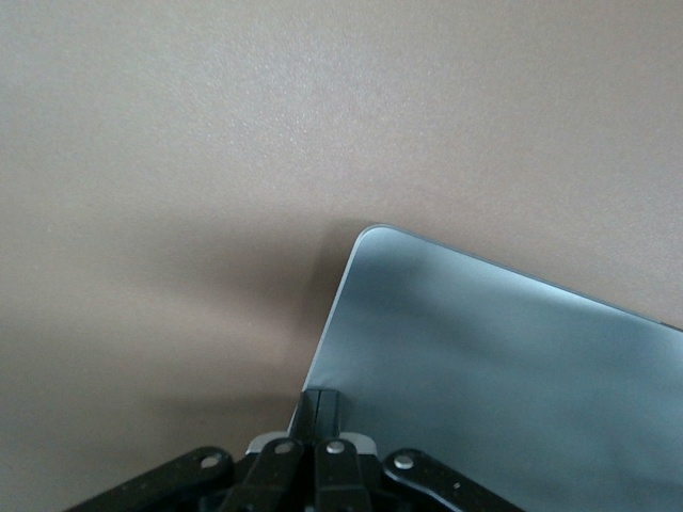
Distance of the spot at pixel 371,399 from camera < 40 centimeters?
yes

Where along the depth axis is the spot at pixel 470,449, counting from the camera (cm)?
~16.8 centimeters

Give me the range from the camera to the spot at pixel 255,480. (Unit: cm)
~9.7 centimeters

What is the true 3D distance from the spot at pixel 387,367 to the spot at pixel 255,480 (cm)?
~7.5 centimeters

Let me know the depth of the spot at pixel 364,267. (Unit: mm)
~154 millimeters

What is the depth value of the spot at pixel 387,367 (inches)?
~6.3 inches

